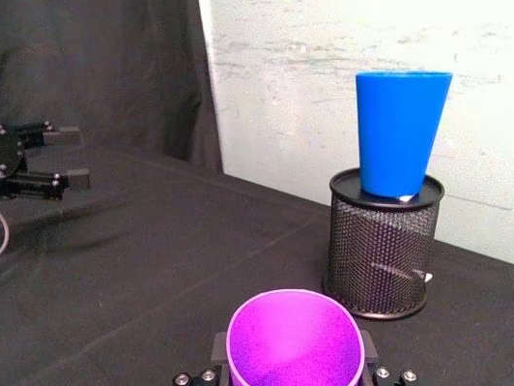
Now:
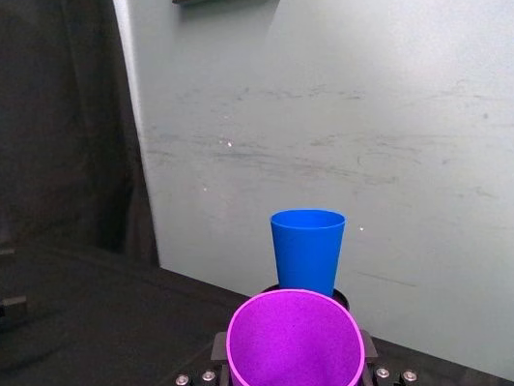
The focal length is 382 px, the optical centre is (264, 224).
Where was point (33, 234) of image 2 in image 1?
[104, 143]
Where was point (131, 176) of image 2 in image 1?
[199, 90]
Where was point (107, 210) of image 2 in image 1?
[174, 124]
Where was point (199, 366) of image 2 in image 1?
[262, 259]
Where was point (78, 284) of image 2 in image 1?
[144, 184]
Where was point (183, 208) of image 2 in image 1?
[250, 124]
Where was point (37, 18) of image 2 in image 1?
out of view
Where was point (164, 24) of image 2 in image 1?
out of view
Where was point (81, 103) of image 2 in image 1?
[149, 6]
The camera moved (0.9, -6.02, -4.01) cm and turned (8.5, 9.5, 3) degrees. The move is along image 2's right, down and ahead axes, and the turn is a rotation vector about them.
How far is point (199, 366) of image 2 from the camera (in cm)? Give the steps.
In image 1: (262, 259)
Lens distortion: small
With the camera's turn undone = (262, 259) rotated by (-8.5, -9.5, -3) degrees = (201, 320)
Parallax in y = 320 - 366 = -46 px
Pixels from centre = 320 - 224 = 96 px
Depth = (focal length × move down - pixels from centre × move ahead) / parallax = (382 × (-6.02) - 96 × (-4.01)) / (-46) = (-2299.64 - (-384.96)) / (-46) = -1914.68 / (-46) = 41.6 cm
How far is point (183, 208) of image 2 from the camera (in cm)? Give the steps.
In image 1: (250, 124)
Lens distortion: small
With the camera's turn undone = (250, 124) rotated by (-8.5, -9.5, -3) degrees = (183, 184)
Parallax in y = 184 - 208 = -24 px
Pixels from centre = 184 - 224 = -40 px
Depth = (focal length × move down - pixels from centre × move ahead) / parallax = (382 × (-6.02) - (-40) × (-4.01)) / (-24) = (-2299.64 - 160.4) / (-24) = -2460.04 / (-24) = 102.5 cm
